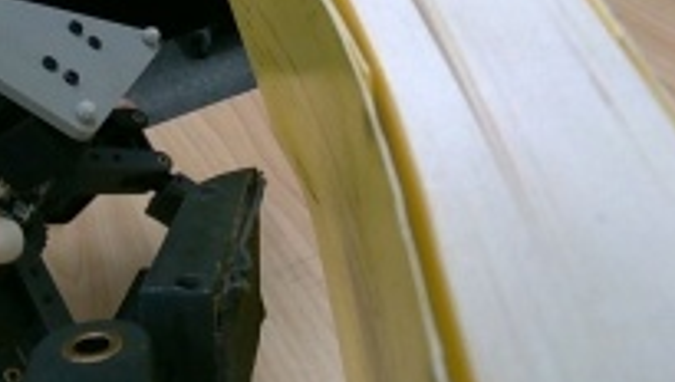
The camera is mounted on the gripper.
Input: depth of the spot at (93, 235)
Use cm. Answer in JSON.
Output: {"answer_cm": 36.1}
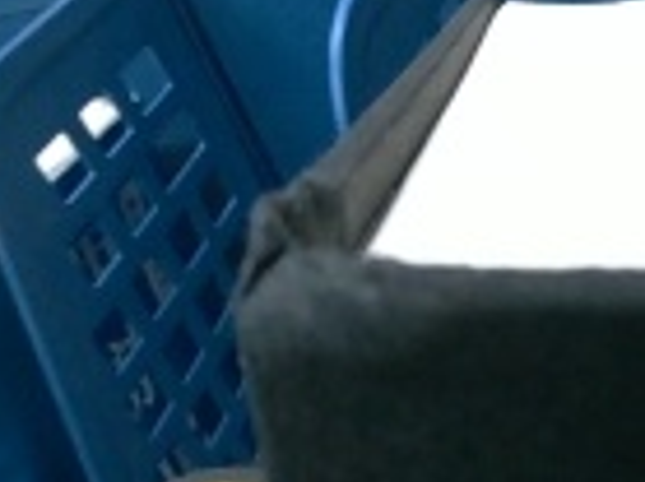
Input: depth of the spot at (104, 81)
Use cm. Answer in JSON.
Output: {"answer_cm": 25.0}
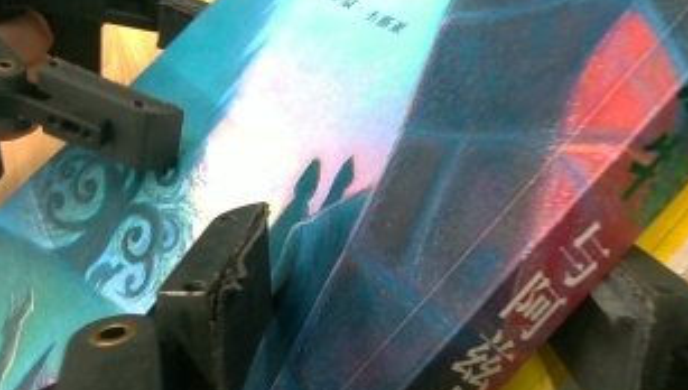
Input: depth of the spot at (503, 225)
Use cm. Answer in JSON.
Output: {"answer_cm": 7.6}
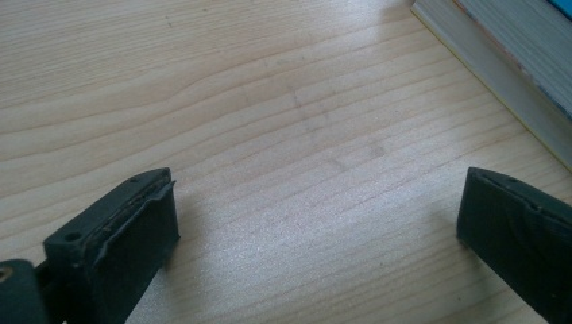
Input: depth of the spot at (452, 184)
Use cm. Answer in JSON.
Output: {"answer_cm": 10.5}
